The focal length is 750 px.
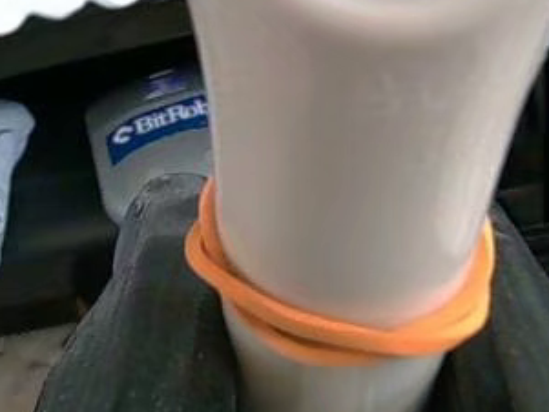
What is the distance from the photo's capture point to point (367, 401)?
0.065 m

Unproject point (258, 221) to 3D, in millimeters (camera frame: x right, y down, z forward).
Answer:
(-1, 1, 57)

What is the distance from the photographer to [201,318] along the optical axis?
66mm

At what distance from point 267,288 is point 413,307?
12 mm

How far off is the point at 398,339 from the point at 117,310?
0.025 m

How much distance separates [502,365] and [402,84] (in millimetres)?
24

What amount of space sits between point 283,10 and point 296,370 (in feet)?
0.097

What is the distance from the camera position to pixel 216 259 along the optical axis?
2.52 inches

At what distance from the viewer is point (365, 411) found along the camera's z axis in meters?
0.065

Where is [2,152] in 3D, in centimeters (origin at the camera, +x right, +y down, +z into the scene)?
(-27.9, -5.6, 75.3)

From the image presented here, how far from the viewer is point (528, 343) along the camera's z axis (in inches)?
2.46

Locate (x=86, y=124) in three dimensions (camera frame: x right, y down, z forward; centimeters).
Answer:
(-20.8, -9.0, 81.1)

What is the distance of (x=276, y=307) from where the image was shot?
6.0 cm

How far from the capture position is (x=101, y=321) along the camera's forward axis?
6.7cm

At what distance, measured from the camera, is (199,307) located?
0.067 meters

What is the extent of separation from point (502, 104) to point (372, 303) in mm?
19

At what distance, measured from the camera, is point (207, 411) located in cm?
6.0
